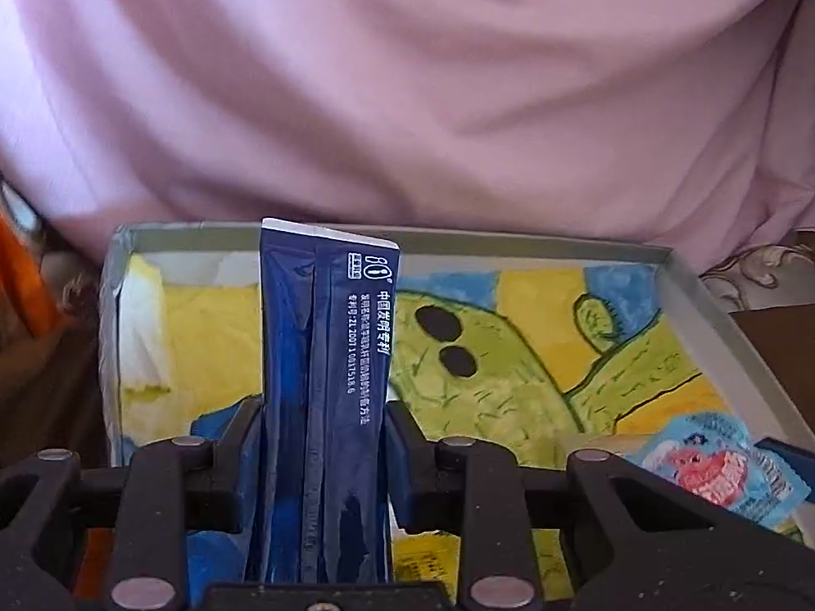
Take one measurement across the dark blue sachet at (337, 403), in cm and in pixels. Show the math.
Actual size: about 2.6 cm
Endpoints: (263, 401), (385, 405)
Apparent size = sqrt((385 - 263)^2 + (405 - 401)^2) = 122 px
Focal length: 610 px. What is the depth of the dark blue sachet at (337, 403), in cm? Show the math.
Distance from the camera = focal length * actual size / apparent size = 610 * 2.6 / 122 = 13.0 cm
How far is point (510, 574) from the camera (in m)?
0.064
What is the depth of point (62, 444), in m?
0.195
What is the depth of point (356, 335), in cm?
13.2
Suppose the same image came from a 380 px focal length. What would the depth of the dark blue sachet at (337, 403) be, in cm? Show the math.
Distance from the camera = focal length * actual size / apparent size = 380 * 2.6 / 122 = 8.1 cm
